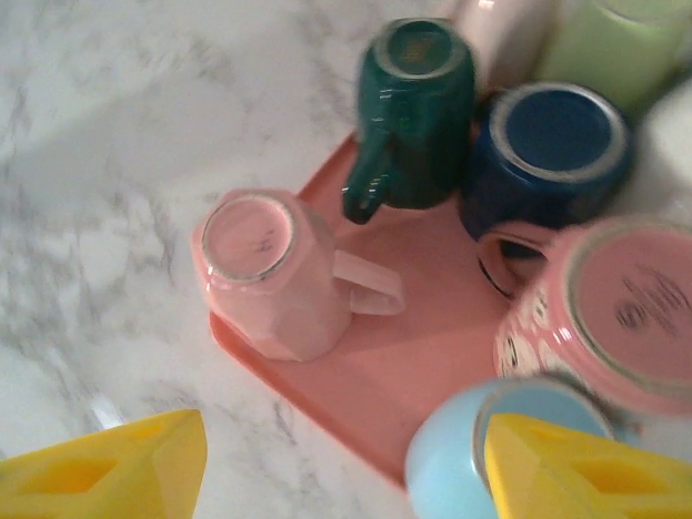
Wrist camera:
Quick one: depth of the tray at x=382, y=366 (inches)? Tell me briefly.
The tray at x=382, y=366 sits 11.3in from the camera.
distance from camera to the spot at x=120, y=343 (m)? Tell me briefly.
From where the picture was taken, the spot at x=120, y=343 is about 0.315m away.
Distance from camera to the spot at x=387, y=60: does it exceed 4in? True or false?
true
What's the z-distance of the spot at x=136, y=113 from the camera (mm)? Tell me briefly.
From the viewpoint of this photo, the spot at x=136, y=113 is 404mm away.
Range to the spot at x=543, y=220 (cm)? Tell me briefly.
The camera is separated from the spot at x=543, y=220 by 25.8cm.
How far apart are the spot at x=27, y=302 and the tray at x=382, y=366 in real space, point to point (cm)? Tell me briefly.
Between the spot at x=27, y=302 and the tray at x=382, y=366, the distance is 28.0cm.
